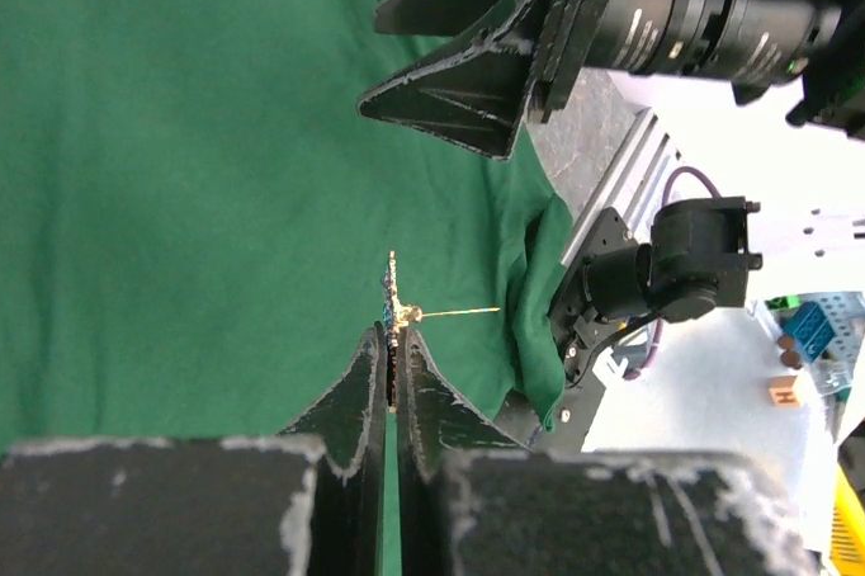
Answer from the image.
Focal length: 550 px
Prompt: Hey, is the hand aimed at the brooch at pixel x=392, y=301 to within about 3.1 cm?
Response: yep

